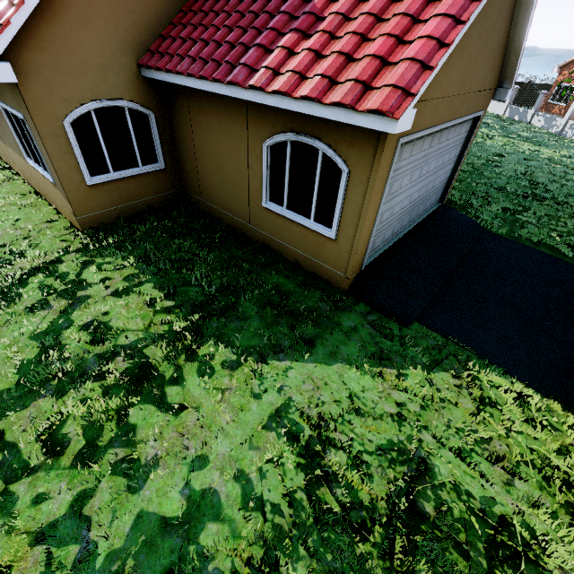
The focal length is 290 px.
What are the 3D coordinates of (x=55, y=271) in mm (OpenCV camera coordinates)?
(-4815, -326, 5961)

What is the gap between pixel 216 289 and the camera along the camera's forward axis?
19.4ft

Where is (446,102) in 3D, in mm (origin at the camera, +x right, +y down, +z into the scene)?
(2916, -3377, 5258)

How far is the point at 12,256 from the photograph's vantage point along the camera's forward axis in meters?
6.22

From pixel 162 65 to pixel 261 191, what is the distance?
3.20 m

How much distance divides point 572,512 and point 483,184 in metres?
12.4

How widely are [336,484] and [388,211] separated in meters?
4.97

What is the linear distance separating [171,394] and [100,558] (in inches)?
68.5

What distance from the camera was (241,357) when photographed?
4641 mm

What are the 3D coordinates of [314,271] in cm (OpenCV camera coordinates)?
(62, -35, 645)

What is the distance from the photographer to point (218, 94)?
596 centimetres

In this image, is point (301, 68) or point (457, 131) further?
point (457, 131)

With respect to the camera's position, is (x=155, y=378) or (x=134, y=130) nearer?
(x=155, y=378)

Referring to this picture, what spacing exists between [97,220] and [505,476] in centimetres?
945

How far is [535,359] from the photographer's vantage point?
5.17 m

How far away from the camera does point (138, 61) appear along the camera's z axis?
6.35 m

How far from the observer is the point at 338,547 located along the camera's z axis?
3.02 m

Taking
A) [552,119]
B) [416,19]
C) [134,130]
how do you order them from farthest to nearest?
1. [552,119]
2. [134,130]
3. [416,19]

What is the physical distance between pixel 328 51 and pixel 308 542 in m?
6.33

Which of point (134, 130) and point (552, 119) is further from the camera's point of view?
point (552, 119)

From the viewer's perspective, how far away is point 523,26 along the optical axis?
5891 mm

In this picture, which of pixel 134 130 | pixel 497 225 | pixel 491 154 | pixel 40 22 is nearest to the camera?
pixel 40 22

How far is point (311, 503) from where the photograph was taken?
325 cm
